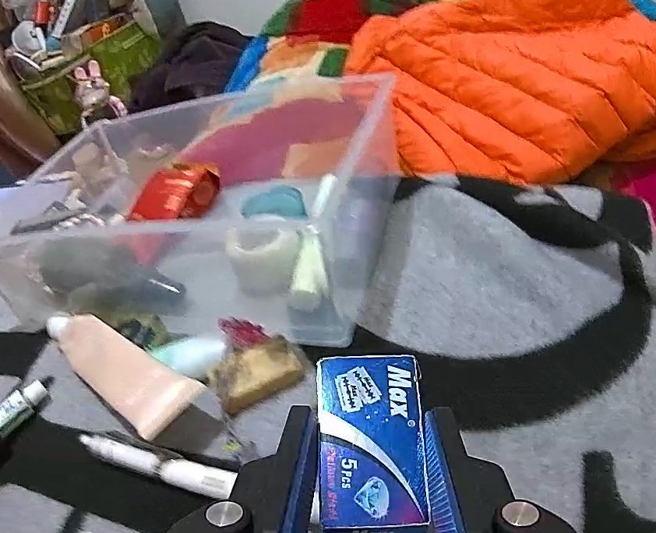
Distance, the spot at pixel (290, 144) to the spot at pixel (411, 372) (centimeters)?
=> 24.1
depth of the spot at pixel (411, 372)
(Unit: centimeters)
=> 12.5
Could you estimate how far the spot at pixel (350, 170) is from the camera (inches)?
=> 7.8
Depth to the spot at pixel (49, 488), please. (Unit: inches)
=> 7.3
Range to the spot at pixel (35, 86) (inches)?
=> 65.0
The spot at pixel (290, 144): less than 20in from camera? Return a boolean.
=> True
